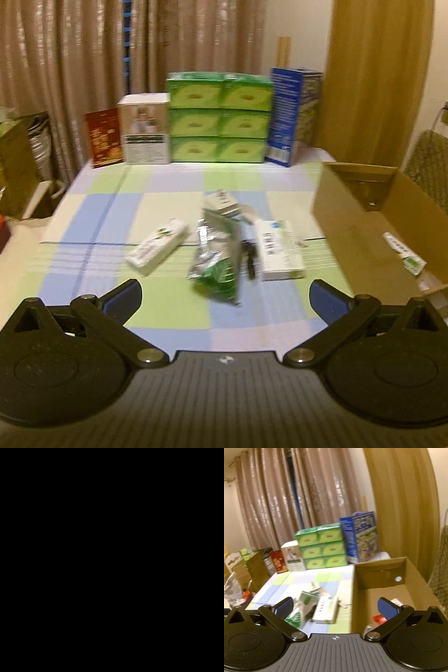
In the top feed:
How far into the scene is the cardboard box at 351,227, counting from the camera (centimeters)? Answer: 39.6 cm.
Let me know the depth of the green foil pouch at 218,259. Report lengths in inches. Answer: 15.5 in.
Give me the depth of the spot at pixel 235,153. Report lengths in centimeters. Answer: 70.9 cm.
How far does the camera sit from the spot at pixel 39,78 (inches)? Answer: 44.4 in.
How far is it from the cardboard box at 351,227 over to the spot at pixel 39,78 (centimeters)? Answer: 182.9 cm.
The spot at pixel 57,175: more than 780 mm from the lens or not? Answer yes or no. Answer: Yes.
